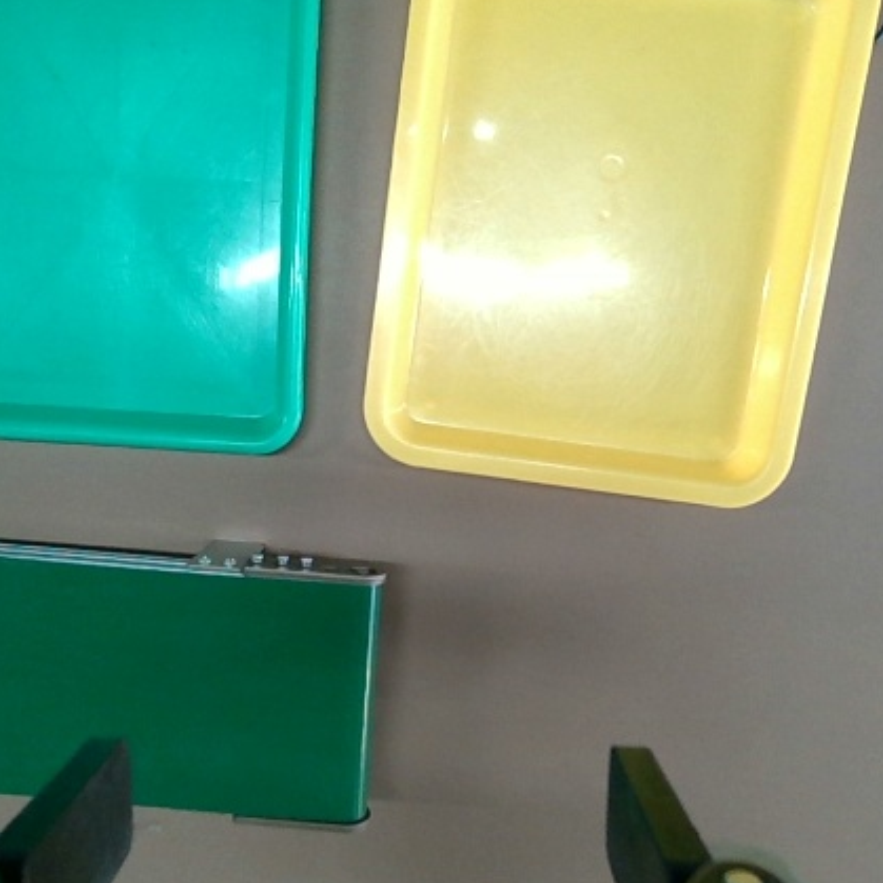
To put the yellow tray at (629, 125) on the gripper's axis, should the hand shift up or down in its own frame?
Up

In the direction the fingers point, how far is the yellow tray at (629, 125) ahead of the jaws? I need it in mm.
361 millimeters

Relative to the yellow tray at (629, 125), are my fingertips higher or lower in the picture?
Lower

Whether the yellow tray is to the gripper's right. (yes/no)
Yes

